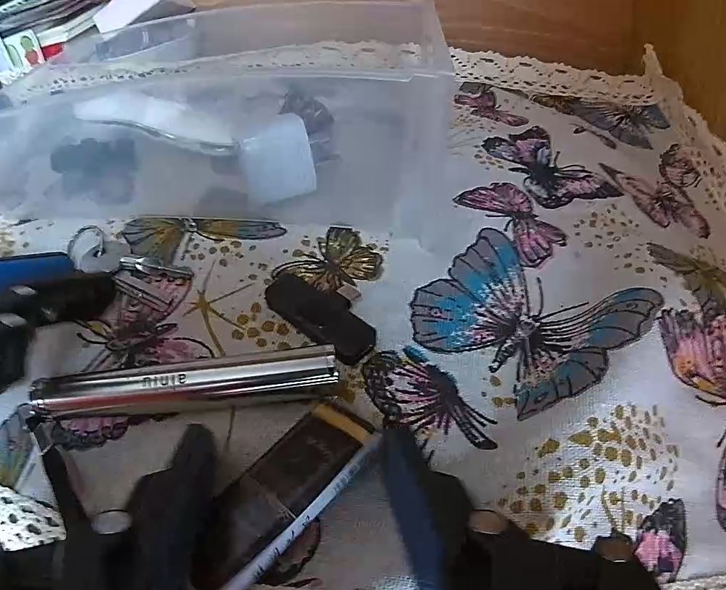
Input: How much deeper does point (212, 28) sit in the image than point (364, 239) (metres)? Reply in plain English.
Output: Along the optical axis, point (212, 28) is offset behind point (364, 239) by 0.078 metres.
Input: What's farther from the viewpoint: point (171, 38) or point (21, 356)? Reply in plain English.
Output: Of the two, point (171, 38) and point (21, 356), the farther is point (171, 38).
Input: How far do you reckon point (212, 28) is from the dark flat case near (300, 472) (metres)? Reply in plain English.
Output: The distance separating point (212, 28) and the dark flat case near (300, 472) is roughly 0.300 metres.
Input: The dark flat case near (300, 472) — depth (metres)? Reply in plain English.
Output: Measured from the camera, the dark flat case near (300, 472) is 0.099 metres away.
